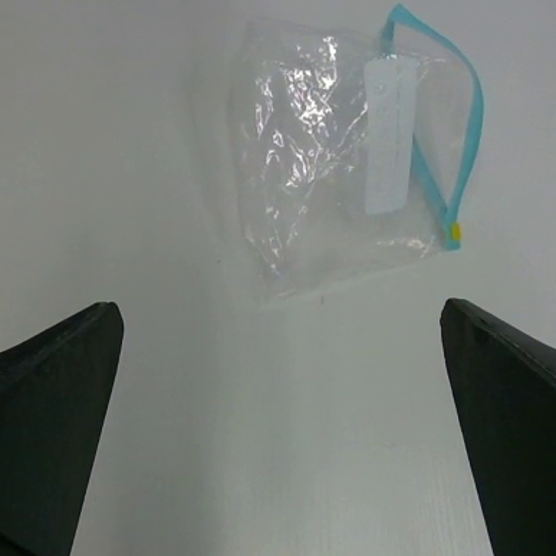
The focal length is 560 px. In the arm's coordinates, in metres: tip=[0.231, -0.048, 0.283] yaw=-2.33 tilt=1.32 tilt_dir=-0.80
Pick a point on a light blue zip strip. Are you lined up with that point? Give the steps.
Light blue zip strip: at (446, 210)
Going straight down, the gripper lands at: (223, 436)
Error right in the picture ≈ 0.184 m
Error up in the picture ≈ 0.190 m
Picture right, in the arm's axes = (cos(yaw), sin(yaw)) = (cos(-2.33), sin(-2.33)) = (-0.688, -0.725)
Picture up, in the arm's axes = (-sin(yaw), cos(yaw)) = (0.725, -0.688)
Move = error right × picture right + error up × picture up = 0.184 × (-0.688, -0.725) + 0.190 × (0.725, -0.688) = (0.011, -0.264) m
Target = tip + move = (0.231, -0.048) + (0.011, -0.264) = (0.242, -0.312) m
Length of the move = √(0.011² + (-0.264)²) = 0.264 m
Lined up (within 0.02 m)? 0.264 ≥ 0.02, so no
